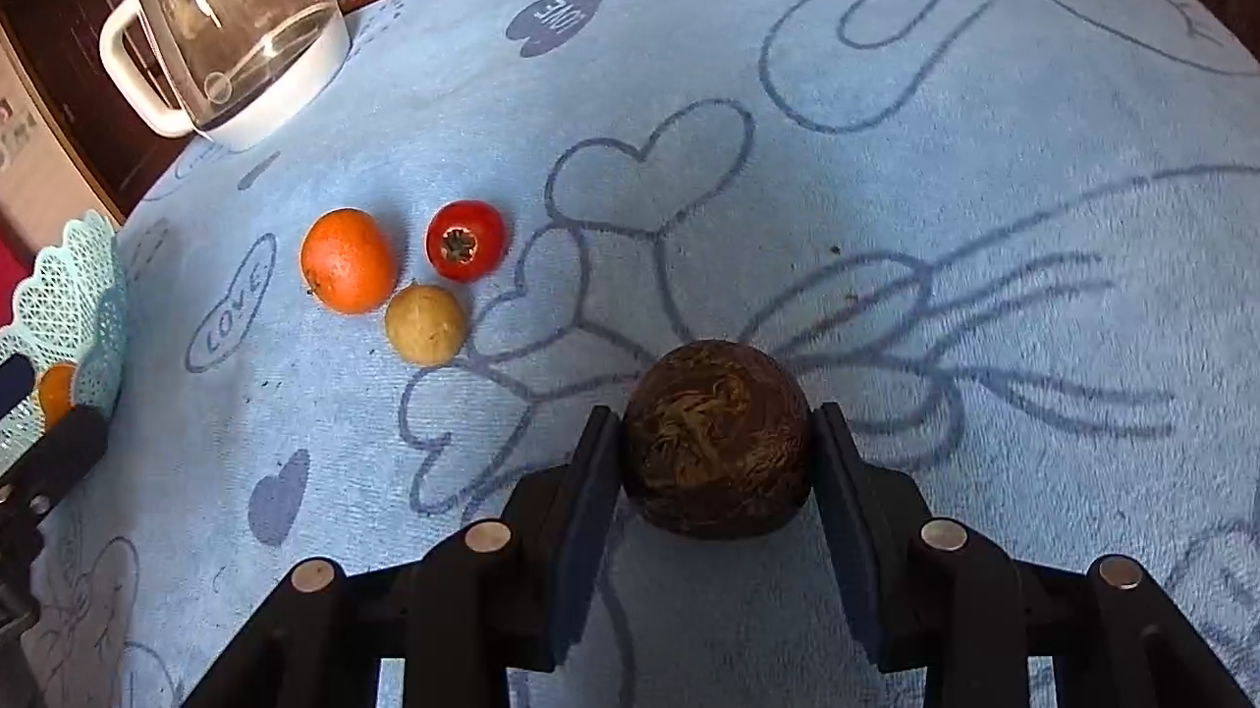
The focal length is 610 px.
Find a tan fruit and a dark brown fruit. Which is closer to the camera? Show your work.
Tan fruit: at (423, 321), depth ≈ 16.6 cm
Dark brown fruit: at (718, 418), depth ≈ 10.7 cm
Comparison: 10.7 < 16.6
Answer: dark brown fruit
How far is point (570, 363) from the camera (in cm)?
16.6
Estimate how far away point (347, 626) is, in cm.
5.6
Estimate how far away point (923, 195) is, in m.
0.175
